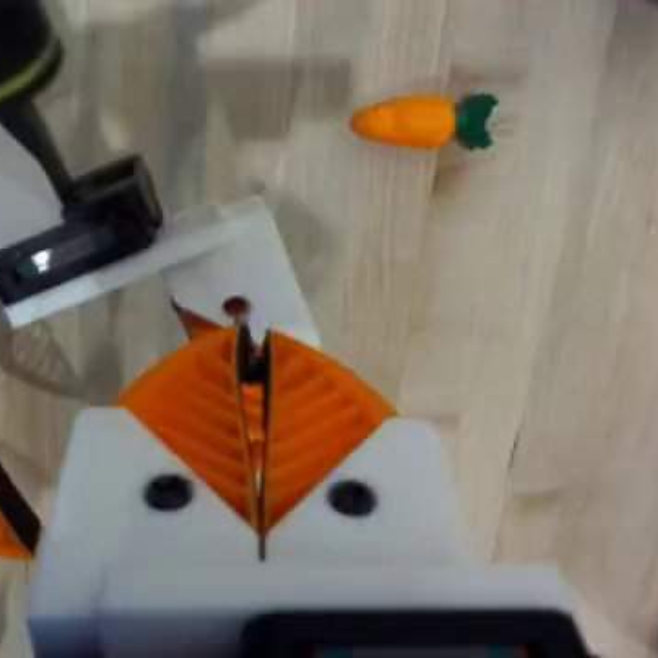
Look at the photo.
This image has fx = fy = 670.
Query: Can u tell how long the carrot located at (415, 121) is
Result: Around 7.3 cm.
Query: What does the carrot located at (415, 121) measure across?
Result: Around 2.7 cm.
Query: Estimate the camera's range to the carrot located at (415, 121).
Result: Around 36.1 cm.
